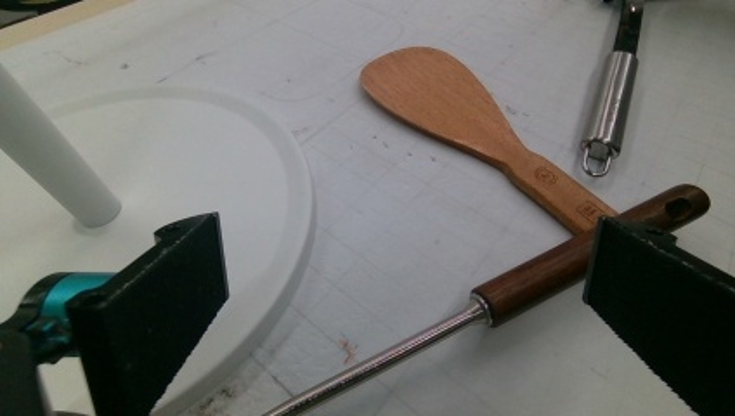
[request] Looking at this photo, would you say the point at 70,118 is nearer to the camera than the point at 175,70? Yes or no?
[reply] Yes.
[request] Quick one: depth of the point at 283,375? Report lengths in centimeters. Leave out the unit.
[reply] 15.1
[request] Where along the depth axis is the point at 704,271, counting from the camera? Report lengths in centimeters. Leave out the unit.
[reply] 6.5
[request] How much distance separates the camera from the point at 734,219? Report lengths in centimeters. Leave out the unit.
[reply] 20.0
